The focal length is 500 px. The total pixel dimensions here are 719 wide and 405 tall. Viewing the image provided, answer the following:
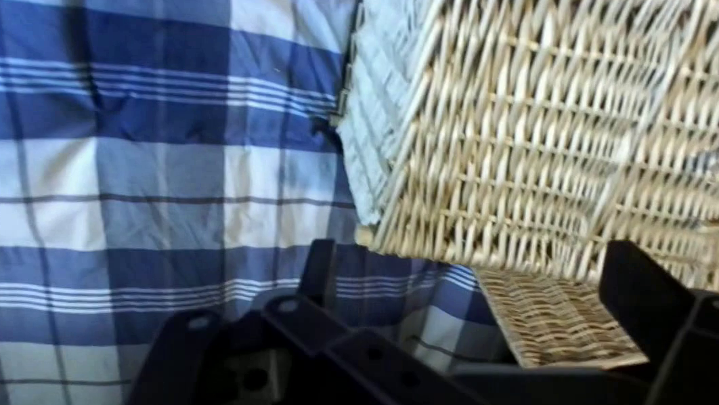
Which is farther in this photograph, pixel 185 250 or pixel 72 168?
pixel 185 250

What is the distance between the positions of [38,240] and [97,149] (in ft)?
0.508

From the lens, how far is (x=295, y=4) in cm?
58.2

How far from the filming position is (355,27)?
0.609 metres

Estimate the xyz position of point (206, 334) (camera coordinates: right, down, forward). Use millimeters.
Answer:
(-32, 27, 104)

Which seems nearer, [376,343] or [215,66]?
[376,343]

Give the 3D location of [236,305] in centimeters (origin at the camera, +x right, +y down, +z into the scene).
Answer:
(-19.1, 16.1, 77.9)

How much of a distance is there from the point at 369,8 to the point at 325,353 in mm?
514

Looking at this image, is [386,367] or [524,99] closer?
[386,367]

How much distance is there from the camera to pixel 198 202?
0.682m

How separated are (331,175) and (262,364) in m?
0.598

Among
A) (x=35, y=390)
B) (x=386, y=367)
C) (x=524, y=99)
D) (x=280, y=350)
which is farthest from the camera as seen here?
(x=35, y=390)

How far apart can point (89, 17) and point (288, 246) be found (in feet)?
1.253

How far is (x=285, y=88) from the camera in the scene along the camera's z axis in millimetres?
628

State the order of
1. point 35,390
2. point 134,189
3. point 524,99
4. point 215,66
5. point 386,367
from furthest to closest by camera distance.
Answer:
point 35,390 > point 134,189 > point 215,66 > point 524,99 > point 386,367

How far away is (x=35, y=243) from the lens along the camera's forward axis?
657mm

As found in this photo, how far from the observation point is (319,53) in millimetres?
617

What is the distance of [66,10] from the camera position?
1.747 ft

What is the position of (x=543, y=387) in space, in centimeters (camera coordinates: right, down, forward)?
(3.4, 3.4, 9.0)

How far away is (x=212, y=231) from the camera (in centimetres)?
70.9

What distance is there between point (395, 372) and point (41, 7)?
0.599 meters

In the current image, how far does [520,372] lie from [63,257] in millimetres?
721

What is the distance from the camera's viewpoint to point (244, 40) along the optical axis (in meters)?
0.589
